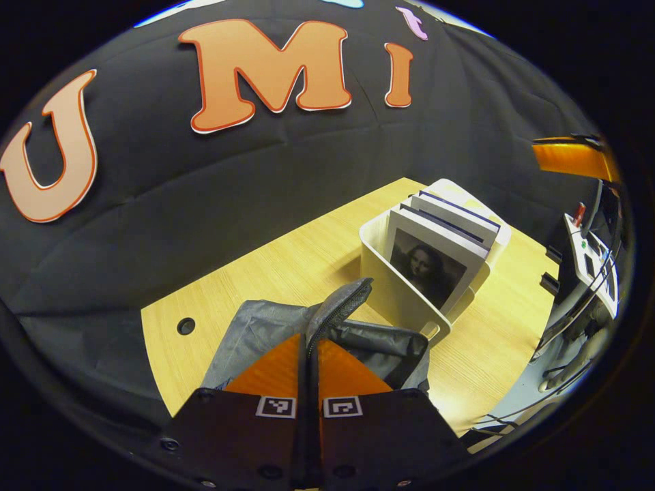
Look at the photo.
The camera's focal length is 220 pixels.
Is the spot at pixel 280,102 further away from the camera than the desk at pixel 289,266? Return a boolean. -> False
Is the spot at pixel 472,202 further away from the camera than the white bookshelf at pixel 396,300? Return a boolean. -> True
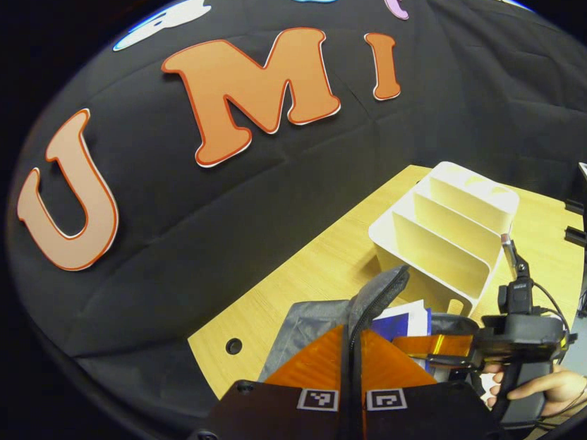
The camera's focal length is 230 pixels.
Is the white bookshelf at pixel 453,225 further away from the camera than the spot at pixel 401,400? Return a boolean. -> True
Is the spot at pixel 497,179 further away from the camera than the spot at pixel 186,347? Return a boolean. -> True
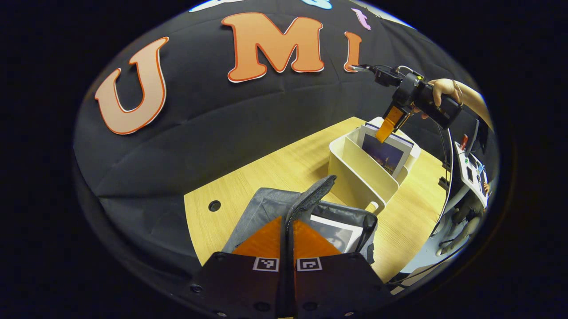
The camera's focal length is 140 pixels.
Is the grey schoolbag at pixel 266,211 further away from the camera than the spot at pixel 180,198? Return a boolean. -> False
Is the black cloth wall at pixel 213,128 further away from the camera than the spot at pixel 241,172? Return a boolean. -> False
